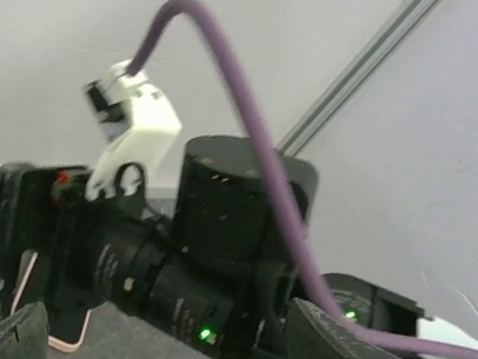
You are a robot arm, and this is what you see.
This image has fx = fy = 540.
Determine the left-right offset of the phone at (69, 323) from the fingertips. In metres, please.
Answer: 0.066 m to the left
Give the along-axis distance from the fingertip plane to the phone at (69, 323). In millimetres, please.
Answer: about 106 mm
